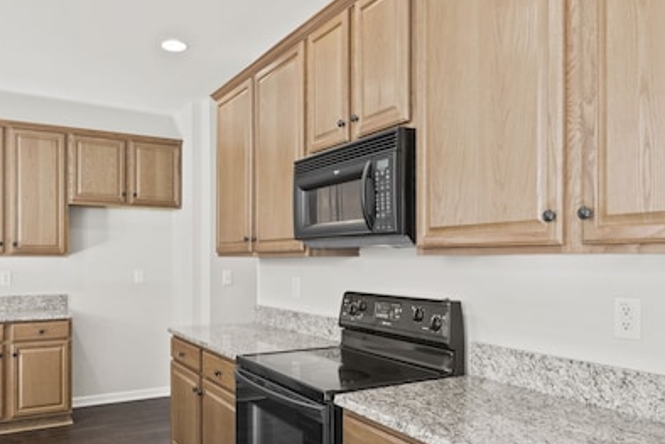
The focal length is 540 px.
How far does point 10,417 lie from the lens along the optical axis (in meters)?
3.79

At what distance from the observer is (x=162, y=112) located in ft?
16.4

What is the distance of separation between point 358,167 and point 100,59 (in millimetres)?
2413

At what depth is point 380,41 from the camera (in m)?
2.10

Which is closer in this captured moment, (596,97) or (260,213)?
(596,97)

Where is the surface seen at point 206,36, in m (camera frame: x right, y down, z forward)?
(-0.76, -1.11, 3.28)

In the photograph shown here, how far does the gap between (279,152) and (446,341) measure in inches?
51.7

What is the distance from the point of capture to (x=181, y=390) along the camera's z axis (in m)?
3.04

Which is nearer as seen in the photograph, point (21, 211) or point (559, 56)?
point (559, 56)

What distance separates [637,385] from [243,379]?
4.54 feet

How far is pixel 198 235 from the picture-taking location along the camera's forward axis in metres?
4.76

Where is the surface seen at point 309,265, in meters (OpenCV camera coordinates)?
(-0.13, 0.25, 3.05)

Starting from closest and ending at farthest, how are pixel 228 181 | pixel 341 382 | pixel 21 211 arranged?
pixel 341 382
pixel 228 181
pixel 21 211

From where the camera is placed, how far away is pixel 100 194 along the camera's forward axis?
14.6ft

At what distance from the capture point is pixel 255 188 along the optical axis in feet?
9.75

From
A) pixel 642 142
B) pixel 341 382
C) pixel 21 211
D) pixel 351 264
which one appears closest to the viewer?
pixel 642 142

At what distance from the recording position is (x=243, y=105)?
3.11m

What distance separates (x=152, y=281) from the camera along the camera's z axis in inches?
196

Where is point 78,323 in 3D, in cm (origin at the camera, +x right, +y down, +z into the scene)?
(-226, 90, 459)

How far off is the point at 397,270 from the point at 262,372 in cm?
76

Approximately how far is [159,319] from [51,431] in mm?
1377

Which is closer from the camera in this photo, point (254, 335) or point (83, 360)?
point (254, 335)

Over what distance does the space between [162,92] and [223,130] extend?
1348 millimetres
